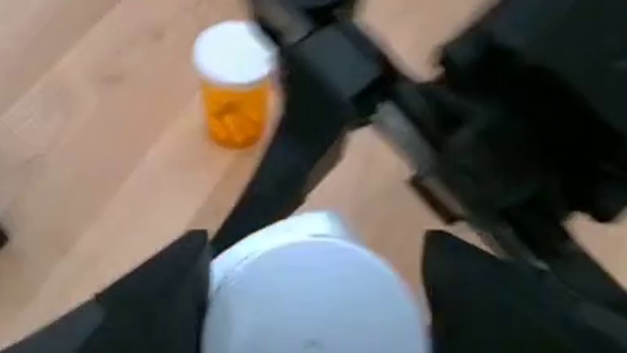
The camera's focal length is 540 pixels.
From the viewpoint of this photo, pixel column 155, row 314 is 7.1 centimeters away.
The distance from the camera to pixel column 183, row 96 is 34.2 centimeters.
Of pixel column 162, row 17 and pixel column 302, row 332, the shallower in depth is pixel column 302, row 332.
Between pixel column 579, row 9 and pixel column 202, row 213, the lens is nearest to pixel column 579, row 9.
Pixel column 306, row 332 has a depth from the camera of 8.9 centimeters.
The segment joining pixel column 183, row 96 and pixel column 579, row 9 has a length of 27.6 centimeters.
